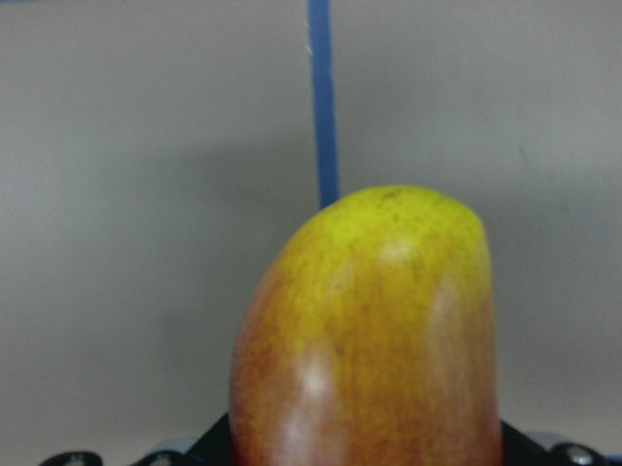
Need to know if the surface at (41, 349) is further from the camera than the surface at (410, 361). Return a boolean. True
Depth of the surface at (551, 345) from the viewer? Looking through the camera, the surface at (551, 345) is about 0.230 m away.
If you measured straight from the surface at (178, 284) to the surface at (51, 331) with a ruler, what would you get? As the crow flies, the surface at (178, 284) to the surface at (51, 331) is 0.074 m.
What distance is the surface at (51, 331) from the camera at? The z-distance from the camera to the surface at (51, 331) is 0.237 m.
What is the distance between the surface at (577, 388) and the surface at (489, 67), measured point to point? The distance from the surface at (577, 388) to the surface at (489, 67) is 0.169 m.
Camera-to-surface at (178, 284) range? Seen from the camera, the surface at (178, 284) lies at a depth of 0.231 m.
